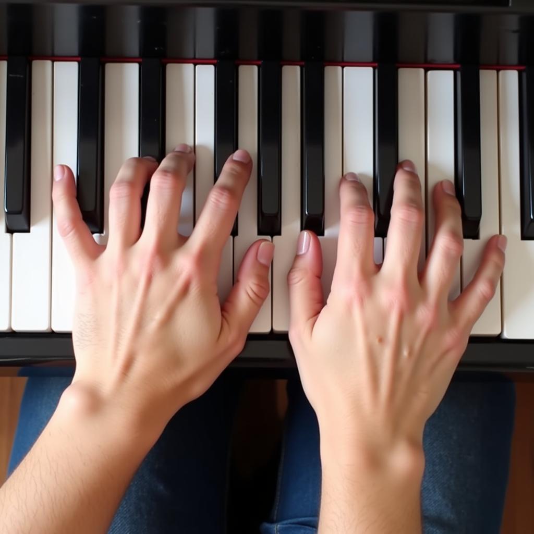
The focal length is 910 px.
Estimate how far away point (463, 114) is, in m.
0.514
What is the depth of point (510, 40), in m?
0.492
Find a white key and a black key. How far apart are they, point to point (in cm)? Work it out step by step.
White key: at (41, 206), depth ~ 51.4 cm
Black key: at (18, 147), depth ~ 50.7 cm
Offset across the image ~ 3.4 cm
Depth offset = 51.4 - 50.7 = 0.7 cm
Total distance = sqrt(offset across the image**2 + depth offset**2) = sqrt(3.4**2 + 0.7**2) = 3.5 cm
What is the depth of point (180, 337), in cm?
49.6
